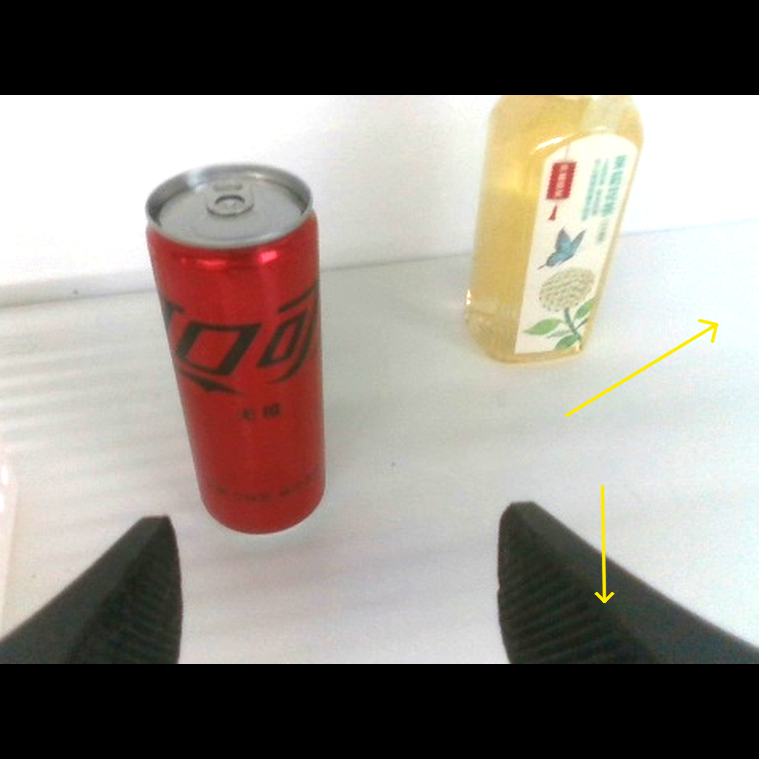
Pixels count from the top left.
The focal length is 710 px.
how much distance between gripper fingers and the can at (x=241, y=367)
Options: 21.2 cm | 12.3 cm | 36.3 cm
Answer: 12.3 cm
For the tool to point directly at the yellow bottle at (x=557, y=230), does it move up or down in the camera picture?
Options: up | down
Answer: up
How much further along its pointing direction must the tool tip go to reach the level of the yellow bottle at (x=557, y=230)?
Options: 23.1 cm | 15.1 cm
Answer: 23.1 cm
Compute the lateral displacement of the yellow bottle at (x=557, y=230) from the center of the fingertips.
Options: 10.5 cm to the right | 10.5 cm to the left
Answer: 10.5 cm to the right
